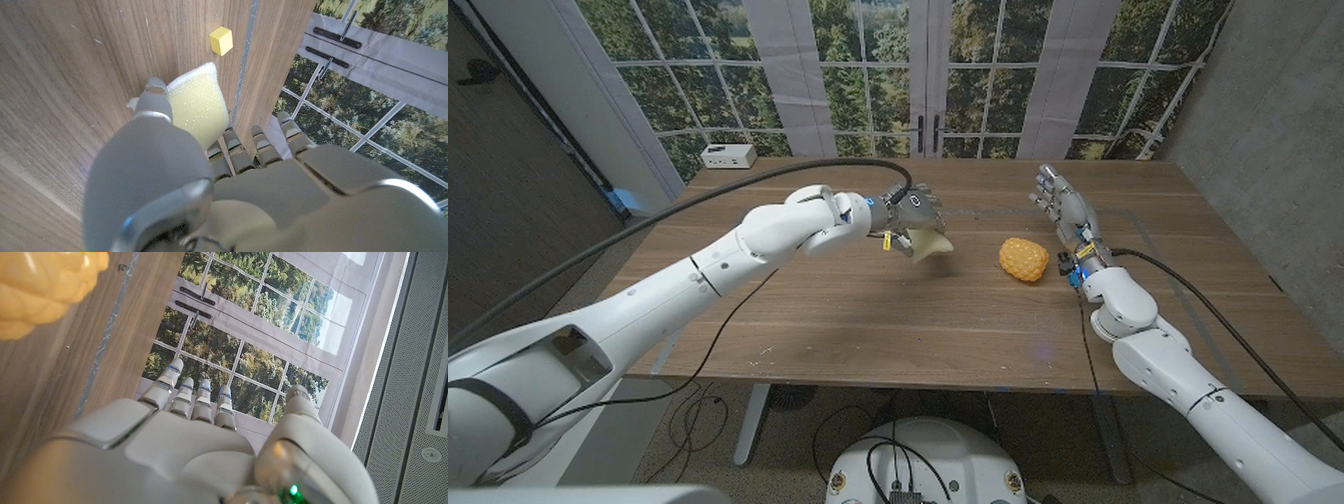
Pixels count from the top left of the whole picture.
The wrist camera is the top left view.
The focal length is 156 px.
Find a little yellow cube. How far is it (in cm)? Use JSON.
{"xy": [222, 39], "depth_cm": 22.9}
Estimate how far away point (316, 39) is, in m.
0.438
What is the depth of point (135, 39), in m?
0.175
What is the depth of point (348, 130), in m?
0.462
